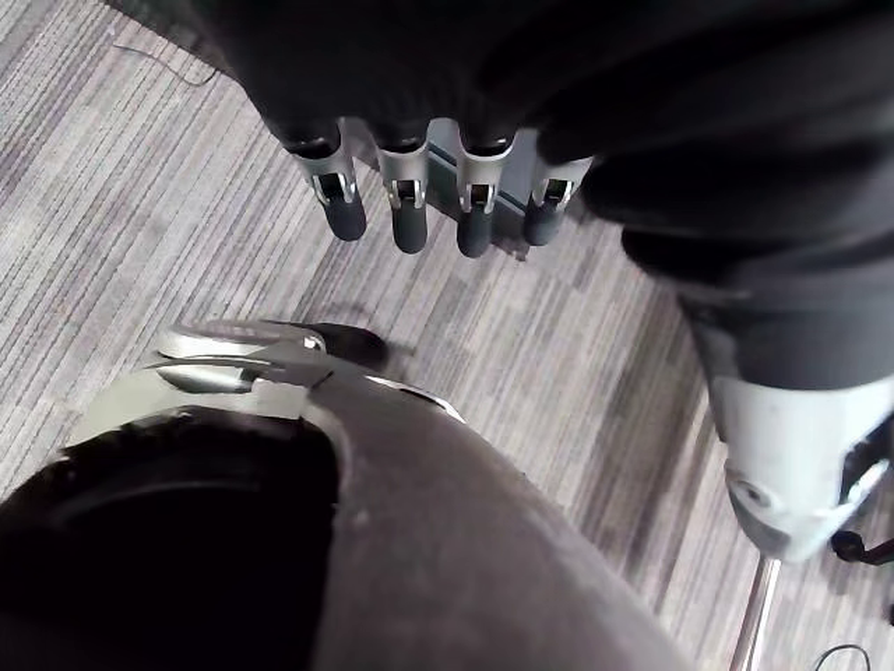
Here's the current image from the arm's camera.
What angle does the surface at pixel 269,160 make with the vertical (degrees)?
90
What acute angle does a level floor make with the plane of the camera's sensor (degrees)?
16
